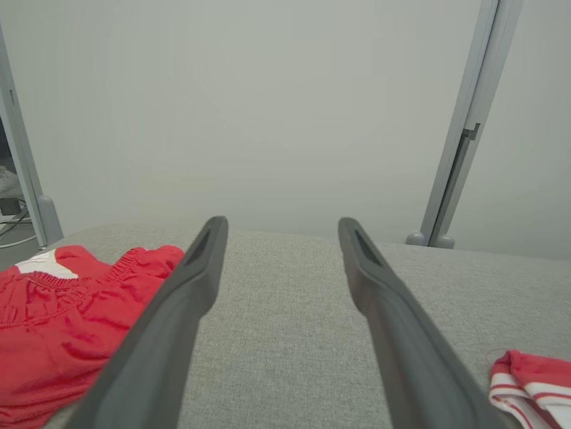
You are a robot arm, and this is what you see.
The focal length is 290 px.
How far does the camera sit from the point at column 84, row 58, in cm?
60.9 cm
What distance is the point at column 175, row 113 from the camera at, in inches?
25.1 in
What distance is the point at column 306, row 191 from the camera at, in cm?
67.7 cm
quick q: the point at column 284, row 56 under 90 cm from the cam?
Yes
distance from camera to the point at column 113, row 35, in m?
0.583 m
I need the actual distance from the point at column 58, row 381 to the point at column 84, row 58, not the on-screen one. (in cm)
67.8 cm
